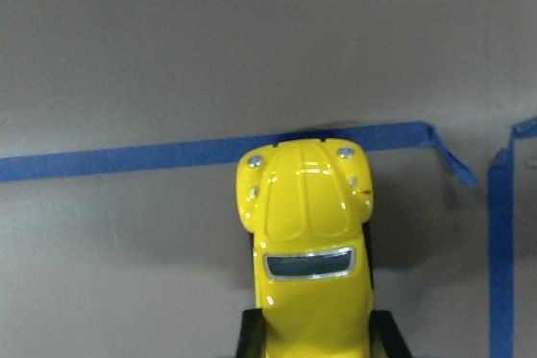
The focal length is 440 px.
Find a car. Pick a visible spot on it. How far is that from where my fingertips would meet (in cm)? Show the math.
Where the fingertips would meet: at (321, 333), depth: about 16.0 cm
Car: at (305, 193), depth: about 15.2 cm
Ahead = object depth - fingertip depth = 15.2 - 16.0 = -0.8 cm
Right of the fingertips: about -0.6 cm
Down from the fingertips: about -5.1 cm
Total distance = sqrt(ahead^2 + right^2 + down^2) = sqrt((-0.8)^2 + (-0.6)^2 + (-5.1)^2) = 5.2 cm
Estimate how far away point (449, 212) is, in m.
0.181
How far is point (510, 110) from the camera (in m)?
0.172
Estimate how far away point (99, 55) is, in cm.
17.6
